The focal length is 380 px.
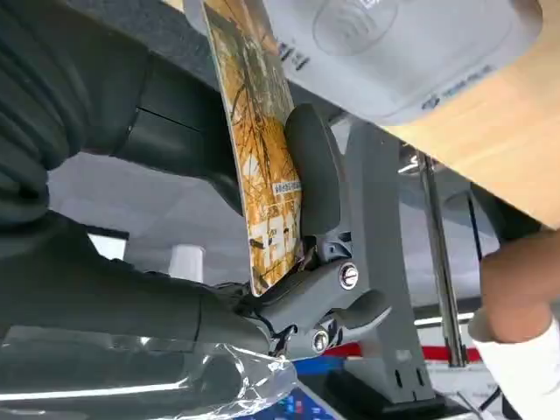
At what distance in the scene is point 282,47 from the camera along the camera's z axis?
0.491ft

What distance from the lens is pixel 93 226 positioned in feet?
8.306

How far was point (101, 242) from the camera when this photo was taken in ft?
8.326

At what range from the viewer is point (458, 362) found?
1323 mm

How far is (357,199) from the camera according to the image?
1313 millimetres

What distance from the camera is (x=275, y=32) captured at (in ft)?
0.469
